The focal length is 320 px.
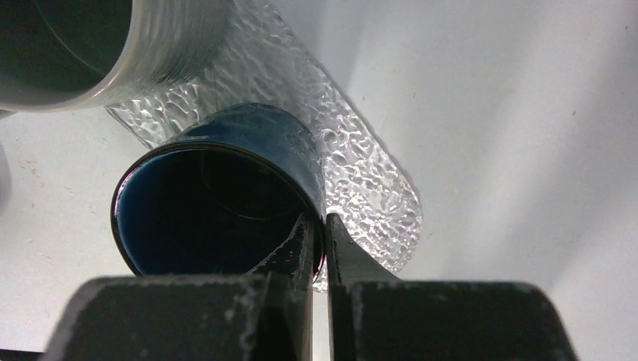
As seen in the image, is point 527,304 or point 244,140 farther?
point 244,140

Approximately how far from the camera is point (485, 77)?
0.190m

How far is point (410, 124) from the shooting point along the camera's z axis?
0.203 metres

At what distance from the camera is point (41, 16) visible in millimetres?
166

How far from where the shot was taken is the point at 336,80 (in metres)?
0.192

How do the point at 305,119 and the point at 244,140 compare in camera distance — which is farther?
the point at 305,119

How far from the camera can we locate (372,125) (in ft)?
0.667

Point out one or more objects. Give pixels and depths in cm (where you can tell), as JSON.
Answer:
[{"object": "dark blue mug", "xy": [211, 203], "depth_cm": 20.0}, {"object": "clear textured tray", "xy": [369, 188]}]

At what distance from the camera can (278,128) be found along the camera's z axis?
0.530ft

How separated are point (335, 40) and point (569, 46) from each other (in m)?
0.134

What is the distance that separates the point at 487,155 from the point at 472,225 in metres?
0.054

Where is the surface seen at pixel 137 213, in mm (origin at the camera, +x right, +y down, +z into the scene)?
(-81, 14, 141)

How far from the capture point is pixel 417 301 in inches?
1.31

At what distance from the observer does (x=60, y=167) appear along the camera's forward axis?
216 millimetres

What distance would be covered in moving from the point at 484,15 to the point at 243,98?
14.5 cm

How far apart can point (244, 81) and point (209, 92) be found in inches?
0.89

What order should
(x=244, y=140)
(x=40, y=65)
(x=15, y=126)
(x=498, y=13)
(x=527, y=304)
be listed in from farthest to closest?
(x=15, y=126)
(x=498, y=13)
(x=40, y=65)
(x=244, y=140)
(x=527, y=304)

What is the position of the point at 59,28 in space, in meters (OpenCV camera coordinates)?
(-0.139, -0.081, 0.170)
